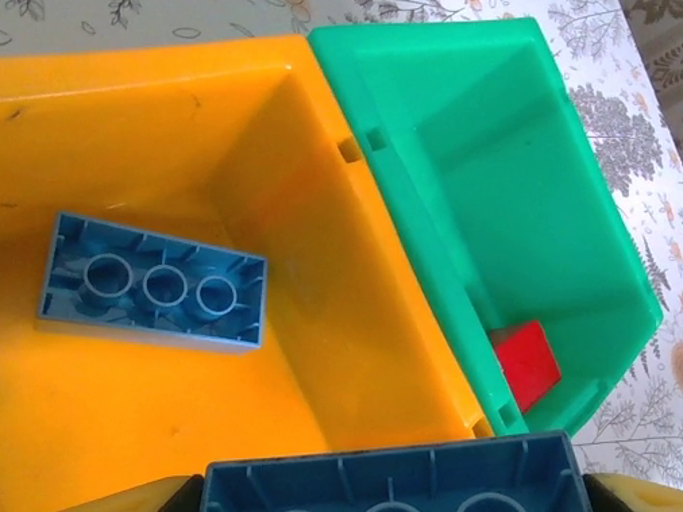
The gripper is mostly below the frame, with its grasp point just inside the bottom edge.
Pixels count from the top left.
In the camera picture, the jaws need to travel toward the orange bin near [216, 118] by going up.
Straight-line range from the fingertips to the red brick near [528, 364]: 6.2 inches.
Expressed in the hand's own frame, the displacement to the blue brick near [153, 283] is 2.9 inches to the left, 0.3 inches up and 3.1 inches forward.
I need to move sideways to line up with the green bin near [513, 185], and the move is 2.3 inches to the right.
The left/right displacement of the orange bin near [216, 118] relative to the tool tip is 1.9 inches to the left.
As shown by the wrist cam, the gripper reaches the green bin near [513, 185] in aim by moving up.
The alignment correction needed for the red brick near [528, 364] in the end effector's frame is 2.5 inches to the right and 2.1 inches down.
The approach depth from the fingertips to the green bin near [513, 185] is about 6.8 inches.
